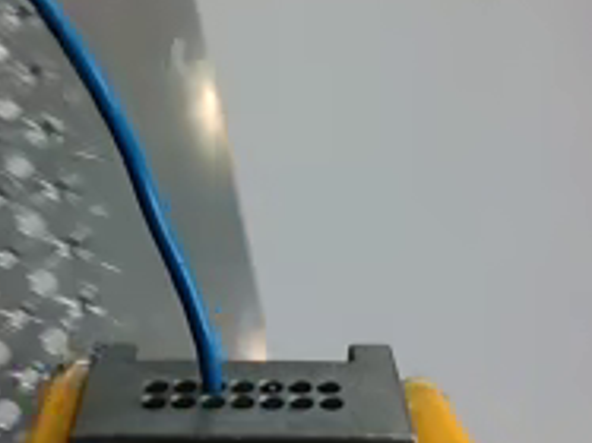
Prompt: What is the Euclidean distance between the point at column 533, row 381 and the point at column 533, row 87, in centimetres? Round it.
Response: approximately 12 centimetres

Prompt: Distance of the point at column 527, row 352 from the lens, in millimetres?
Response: approximately 378 millimetres

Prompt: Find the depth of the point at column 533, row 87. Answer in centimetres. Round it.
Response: approximately 39 centimetres

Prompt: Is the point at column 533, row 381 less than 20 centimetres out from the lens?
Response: nope

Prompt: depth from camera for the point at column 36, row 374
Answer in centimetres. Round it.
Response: approximately 31 centimetres

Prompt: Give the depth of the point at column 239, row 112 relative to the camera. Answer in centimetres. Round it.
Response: approximately 36 centimetres

